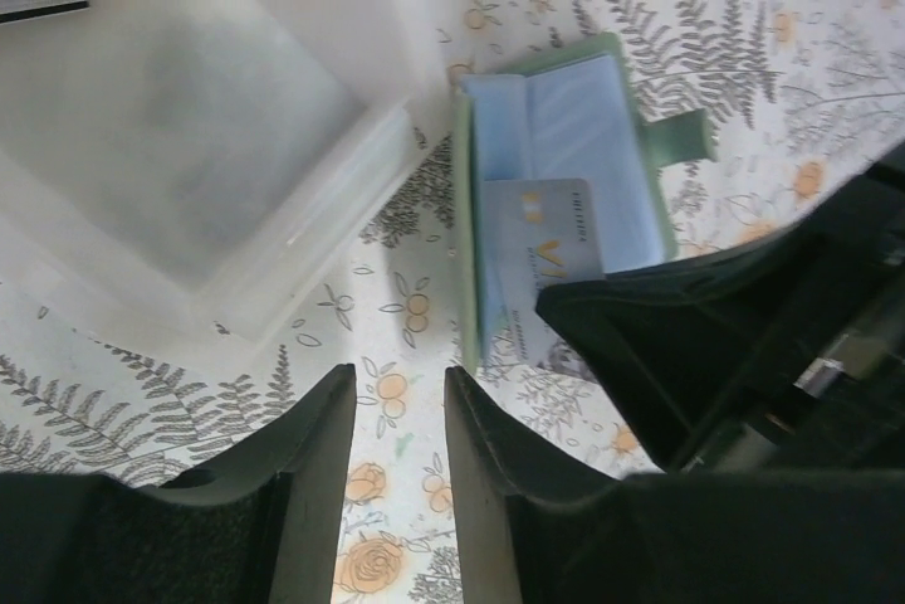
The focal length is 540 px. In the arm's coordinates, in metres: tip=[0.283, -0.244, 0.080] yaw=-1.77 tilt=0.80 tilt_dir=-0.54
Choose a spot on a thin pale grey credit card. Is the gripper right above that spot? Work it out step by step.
Thin pale grey credit card: at (548, 254)
Spot straight below the gripper: (342, 330)
Offset right in the picture ≈ 0.071 m
Offset up in the picture ≈ 0.032 m
Picture right, in the arm's axes = (cos(yaw), sin(yaw)) = (cos(-1.77), sin(-1.77)) = (-0.198, -0.980)
Picture up, in the arm's axes = (-sin(yaw), cos(yaw)) = (0.980, -0.198)
Move = offset right * picture right + offset up * picture up = 0.071 * (-0.198, -0.980) + 0.032 * (0.980, -0.198) = (0.017, -0.076) m
Target = tip + move = (0.283, -0.244) + (0.017, -0.076) = (0.300, -0.320) m
Distance to move = sqrt(0.017^2 + (-0.076)^2) = 0.078 m
Lined up (within 0.02 m)? 0.078 >= 0.02, so no
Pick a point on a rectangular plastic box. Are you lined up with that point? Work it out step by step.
Rectangular plastic box: at (152, 150)
Spot straight below the gripper: (342, 330)
Offset right in the picture ≈ -0.067 m
Offset up in the picture ≈ 0.068 m
Picture right, in the arm's axes = (cos(yaw), sin(yaw)) = (cos(-1.77), sin(-1.77)) = (-0.198, -0.980)
Picture up, in the arm's axes = (-sin(yaw), cos(yaw)) = (0.980, -0.198)
Move = offset right * picture right + offset up * picture up = -0.067 * (-0.198, -0.980) + 0.068 * (0.980, -0.198) = (0.080, 0.052) m
Target = tip + move = (0.283, -0.244) + (0.080, 0.052) = (0.363, -0.192) m
Distance to move = sqrt(0.080^2 + 0.052^2) = 0.095 m
Lined up (within 0.02 m)? 0.095 >= 0.02, so no
